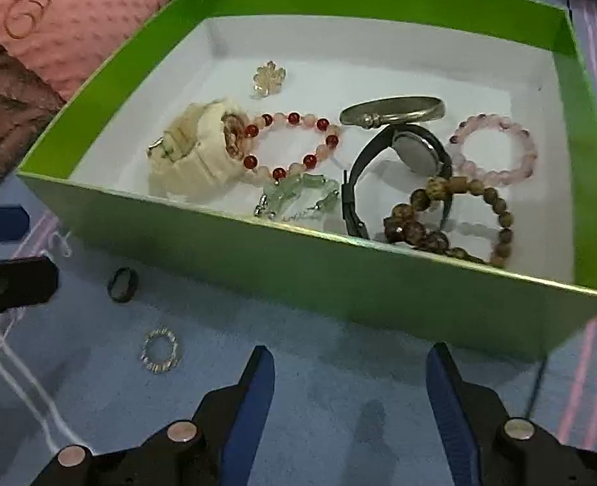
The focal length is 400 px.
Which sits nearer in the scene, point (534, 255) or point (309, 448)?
point (309, 448)

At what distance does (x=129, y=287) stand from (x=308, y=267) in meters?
0.119

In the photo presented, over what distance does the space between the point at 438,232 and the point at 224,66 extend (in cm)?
23.2

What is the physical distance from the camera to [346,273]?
134 millimetres

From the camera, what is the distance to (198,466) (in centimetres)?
6.9

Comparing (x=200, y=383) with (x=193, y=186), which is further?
(x=193, y=186)

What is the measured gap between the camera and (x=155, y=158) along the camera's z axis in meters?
0.231

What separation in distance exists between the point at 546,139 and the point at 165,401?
0.255m

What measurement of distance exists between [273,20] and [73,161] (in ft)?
0.576

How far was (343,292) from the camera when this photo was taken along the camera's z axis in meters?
0.148

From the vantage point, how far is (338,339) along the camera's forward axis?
174 mm

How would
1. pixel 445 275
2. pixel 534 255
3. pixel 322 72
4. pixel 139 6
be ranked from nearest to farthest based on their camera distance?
1. pixel 445 275
2. pixel 534 255
3. pixel 322 72
4. pixel 139 6

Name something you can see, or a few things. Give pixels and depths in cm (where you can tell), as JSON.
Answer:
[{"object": "pink bead bracelet", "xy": [495, 150]}, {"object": "brown bead bracelet", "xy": [449, 220]}, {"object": "red bead bracelet", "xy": [289, 147]}, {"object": "green box", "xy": [332, 285], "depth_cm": 14.7}, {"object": "small black ring", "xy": [123, 283]}, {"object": "black watch", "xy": [392, 170], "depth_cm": 21.7}]

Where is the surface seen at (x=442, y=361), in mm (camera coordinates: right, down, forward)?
(39, 33, 101)

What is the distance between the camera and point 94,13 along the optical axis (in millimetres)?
310

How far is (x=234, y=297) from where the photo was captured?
0.636 ft

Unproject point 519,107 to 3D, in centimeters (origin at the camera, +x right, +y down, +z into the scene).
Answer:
(14.6, -9.4, 22.7)

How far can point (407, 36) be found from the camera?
0.794ft
